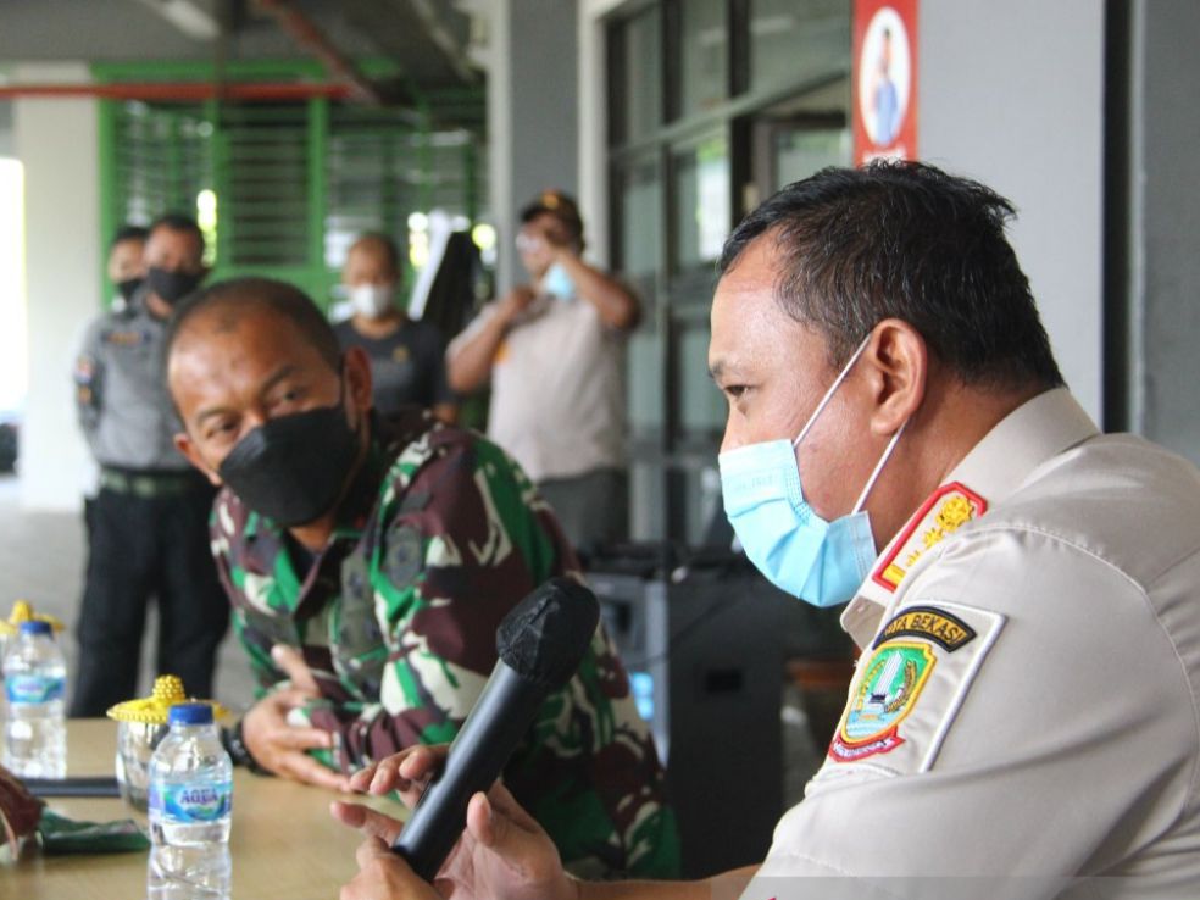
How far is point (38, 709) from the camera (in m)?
2.348
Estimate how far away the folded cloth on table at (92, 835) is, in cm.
179.4
